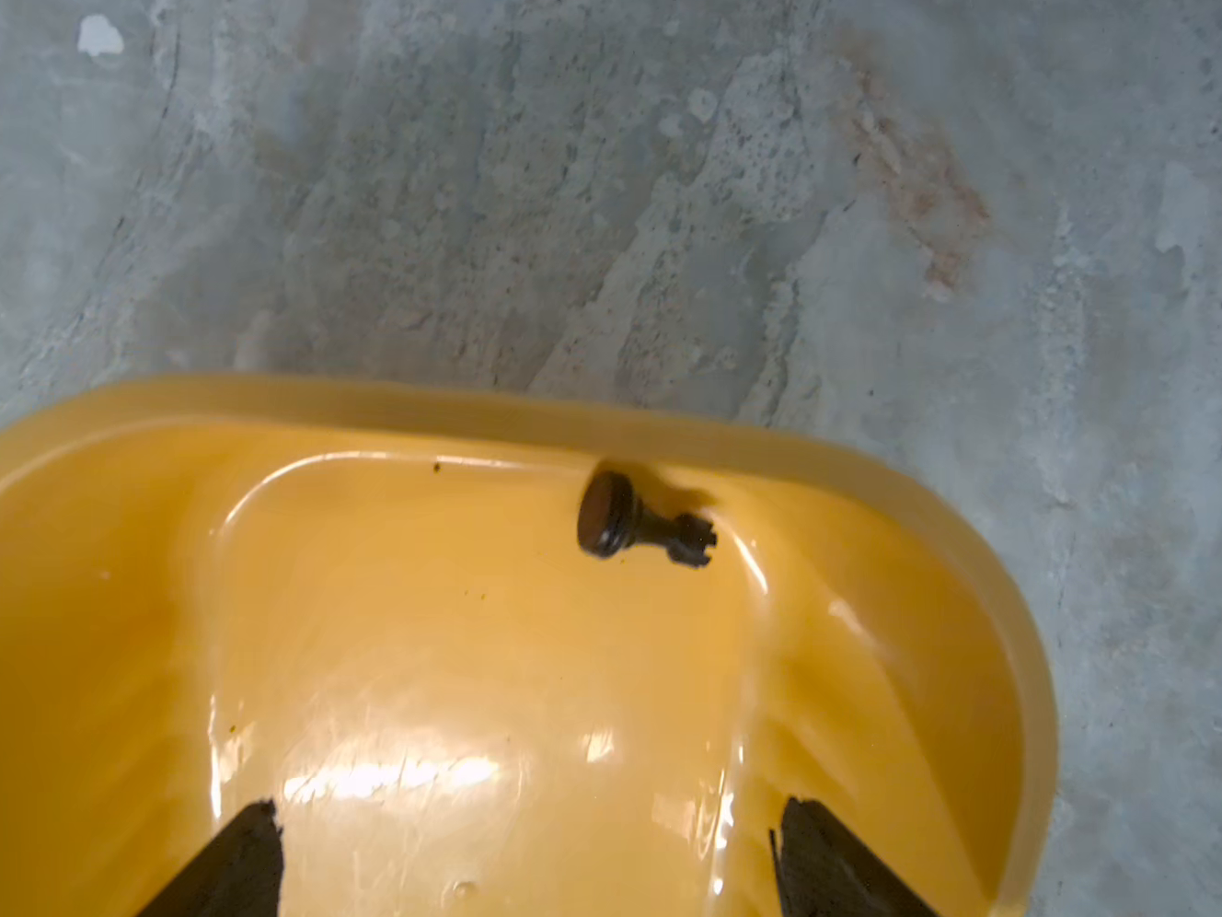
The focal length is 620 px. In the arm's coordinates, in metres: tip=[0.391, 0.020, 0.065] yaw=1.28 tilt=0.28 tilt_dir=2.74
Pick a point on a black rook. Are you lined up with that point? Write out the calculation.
Black rook: pixel (642, 521)
Where the gripper would land: (514, 661)
Gap right in the picture ≈ 0.027 m
Gap up in the picture ≈ 0.034 m
Picture right, in the arm's axes = (cos(yaw), sin(yaw)) = (cos(1.28), sin(1.28)) = (0.287, 0.958)
Picture up, in the arm's axes = (-sin(yaw), cos(yaw)) = (-0.958, 0.287)
Move = gap right × picture right + gap up × picture up = 0.027 × (0.287, 0.958) + 0.034 × (-0.958, 0.287) = (-0.025, 0.036) m
Goal = tip + move = (0.391, 0.020) + (-0.025, 0.036) = (0.366, 0.056) m
Length of the move = √((-0.025)² + 0.036²) = 0.044 m
Lined up (within 0.02 m)? 0.044 ≥ 0.02, so no
